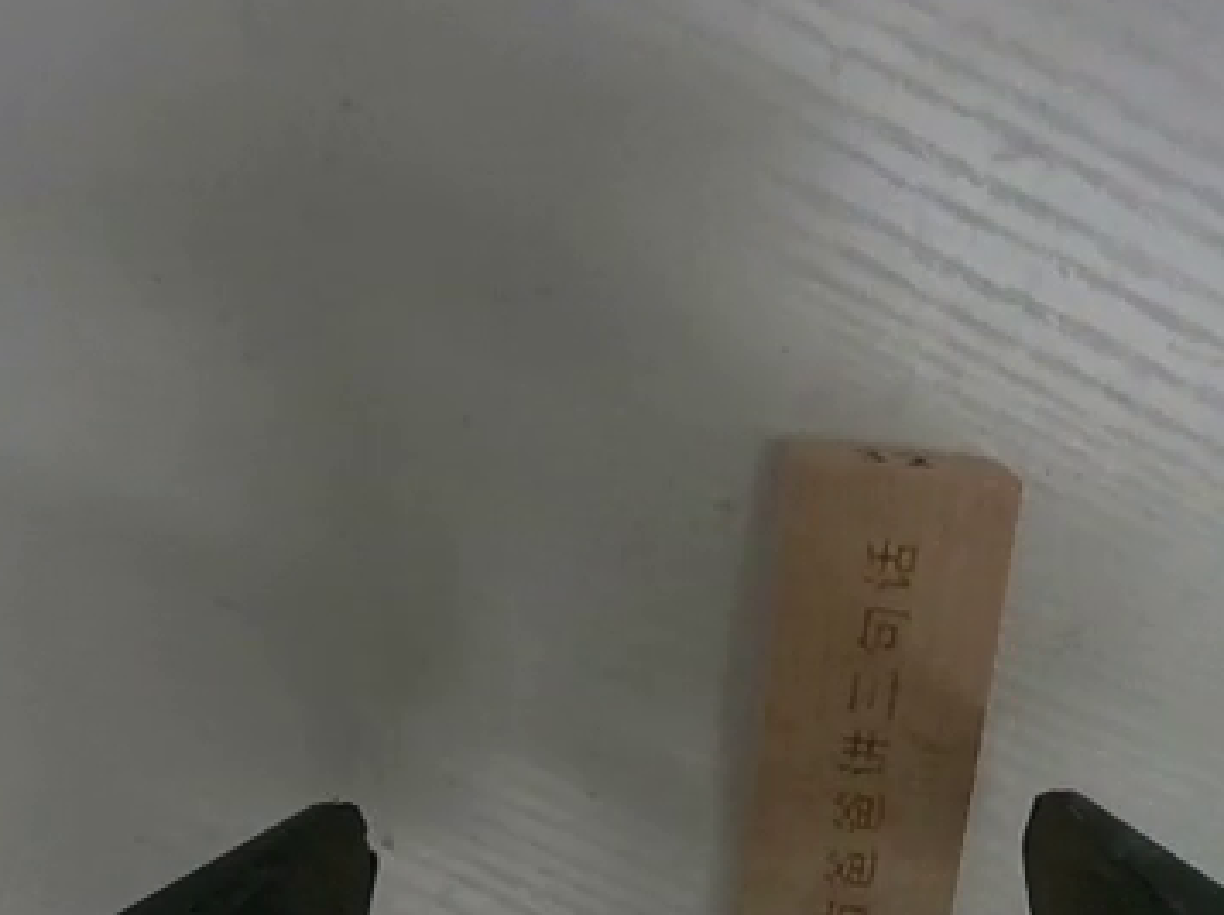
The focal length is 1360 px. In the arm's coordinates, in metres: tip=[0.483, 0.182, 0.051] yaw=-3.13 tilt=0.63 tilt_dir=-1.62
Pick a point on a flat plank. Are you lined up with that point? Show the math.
Flat plank: at (876, 762)
Where the gripper would land if lowered vertically: (695, 774)
Gap right in the picture ≈ 0.020 m
Gap up in the picture ≈ 0.006 m
Picture right, in the arm's axes = (cos(yaw), sin(yaw)) = (cos(-3.13), sin(-3.13)) = (-1.000, -0.012)
Picture up, in the arm's axes = (-sin(yaw), cos(yaw)) = (0.012, -1.000)
Move = gap right × picture right + gap up × picture up = 0.020 × (-1.000, -0.012) + 0.006 × (0.012, -1.000) = (-0.020, -0.006) m
New position = tip + move = (0.483, 0.182) + (-0.020, -0.006) = (0.463, 0.176) m
Distance to move = √((-0.020)² + (-0.006)²) = 0.021 m
Lined up (within 0.02 m)? 0.021 ≥ 0.02, so no
